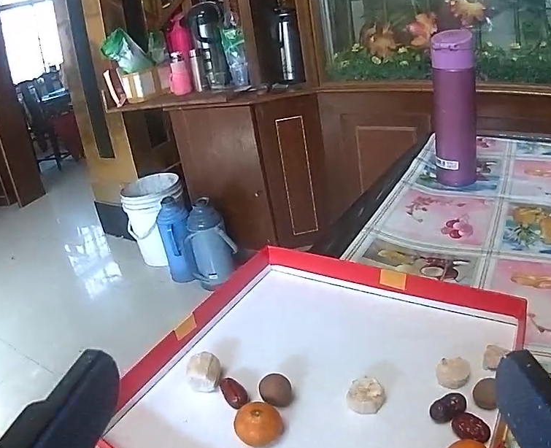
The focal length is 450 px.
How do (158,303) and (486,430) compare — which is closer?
(486,430)

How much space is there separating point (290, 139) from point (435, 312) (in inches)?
52.92

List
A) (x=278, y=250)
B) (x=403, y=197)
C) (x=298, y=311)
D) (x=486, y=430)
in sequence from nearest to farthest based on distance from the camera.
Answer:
(x=486, y=430) → (x=298, y=311) → (x=278, y=250) → (x=403, y=197)

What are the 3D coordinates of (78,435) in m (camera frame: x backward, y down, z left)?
(-0.081, 0.044, 0.042)

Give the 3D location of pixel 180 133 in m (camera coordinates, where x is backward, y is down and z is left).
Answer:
(-1.819, -0.372, 0.397)

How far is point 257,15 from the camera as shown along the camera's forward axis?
5.231 feet

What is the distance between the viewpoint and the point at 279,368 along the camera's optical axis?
341mm

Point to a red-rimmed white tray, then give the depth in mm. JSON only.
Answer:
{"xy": [390, 278], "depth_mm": 397}

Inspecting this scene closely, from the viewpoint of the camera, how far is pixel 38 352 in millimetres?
1593

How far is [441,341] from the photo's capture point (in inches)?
13.53

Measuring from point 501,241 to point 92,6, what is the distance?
2058mm

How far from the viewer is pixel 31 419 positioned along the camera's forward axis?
7.4 centimetres

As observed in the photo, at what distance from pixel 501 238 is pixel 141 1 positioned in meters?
2.125

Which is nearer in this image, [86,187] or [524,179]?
[524,179]

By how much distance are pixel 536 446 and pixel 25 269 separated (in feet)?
8.783

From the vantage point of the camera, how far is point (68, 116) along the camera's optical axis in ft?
12.910

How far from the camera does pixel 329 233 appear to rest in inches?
21.86

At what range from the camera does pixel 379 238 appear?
1.675ft
